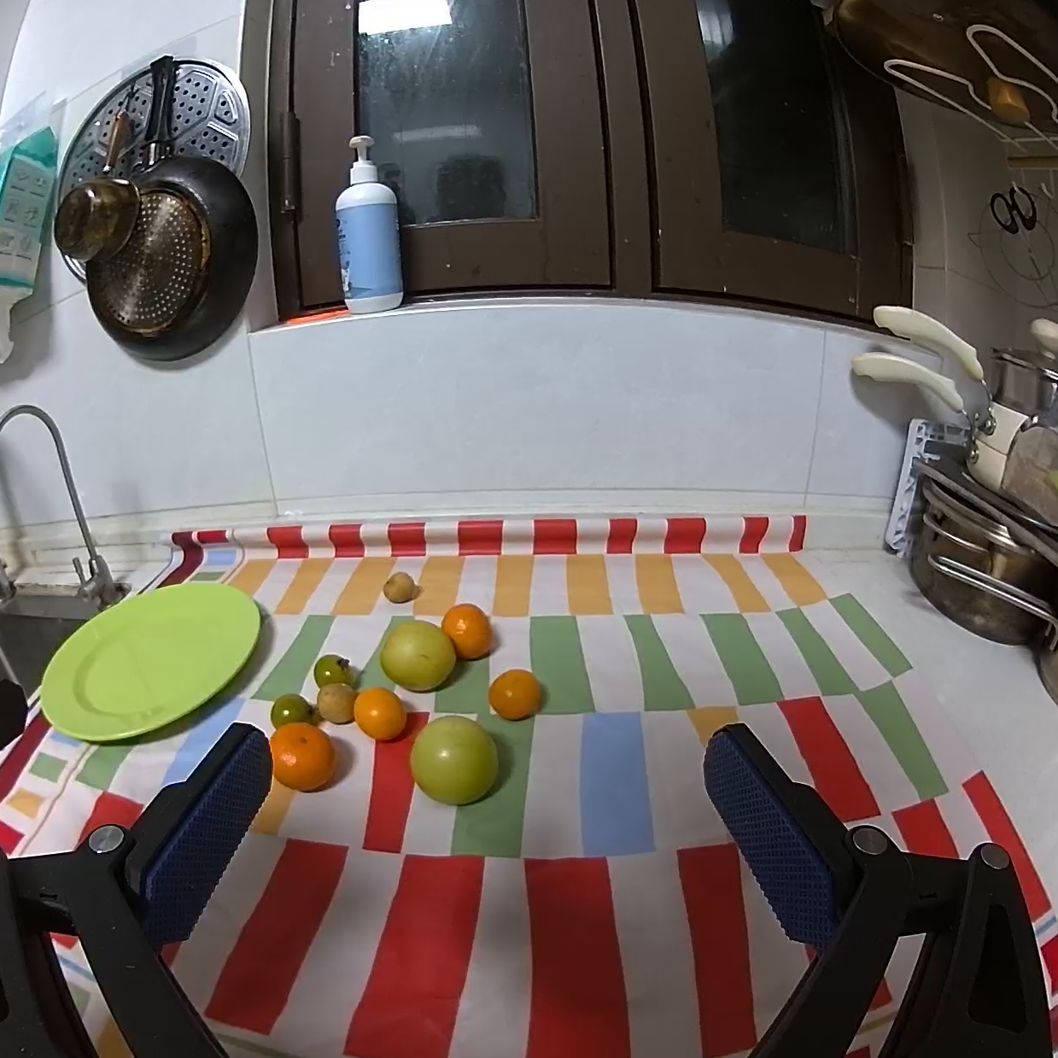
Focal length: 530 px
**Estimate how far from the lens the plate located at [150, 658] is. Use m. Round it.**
about 0.39 m

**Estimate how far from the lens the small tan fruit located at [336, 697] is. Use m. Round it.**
about 0.32 m

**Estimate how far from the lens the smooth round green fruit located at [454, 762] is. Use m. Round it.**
about 0.26 m

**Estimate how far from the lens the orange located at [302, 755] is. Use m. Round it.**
about 0.27 m

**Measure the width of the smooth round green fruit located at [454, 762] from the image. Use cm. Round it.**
about 5 cm

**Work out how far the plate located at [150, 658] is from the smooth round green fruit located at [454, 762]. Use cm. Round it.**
about 31 cm

